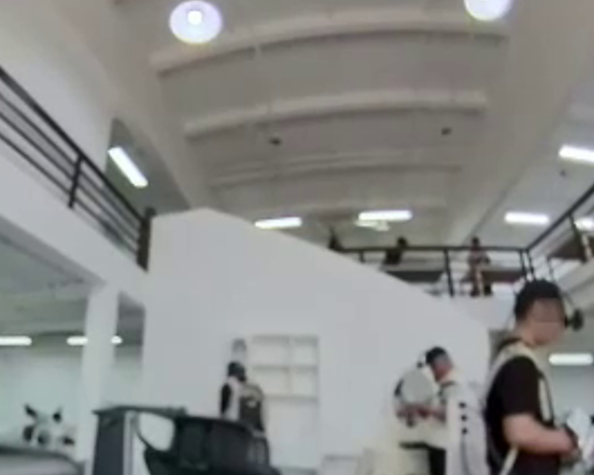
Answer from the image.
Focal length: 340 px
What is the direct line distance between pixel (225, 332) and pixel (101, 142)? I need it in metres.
2.711

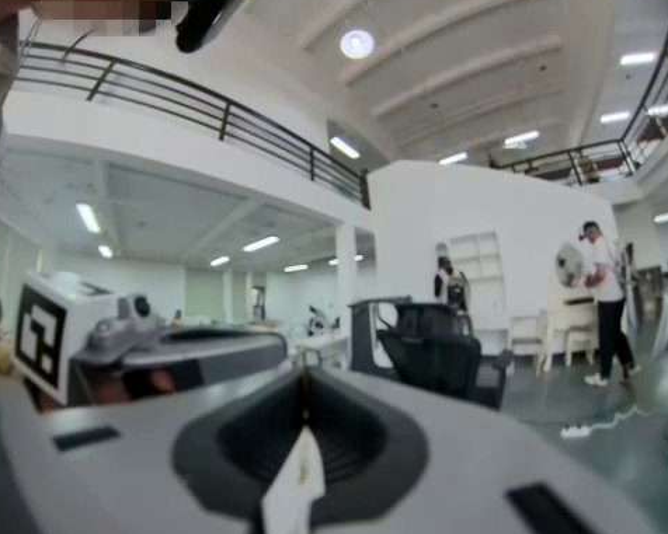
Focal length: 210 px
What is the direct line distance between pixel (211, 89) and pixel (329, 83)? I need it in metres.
3.025

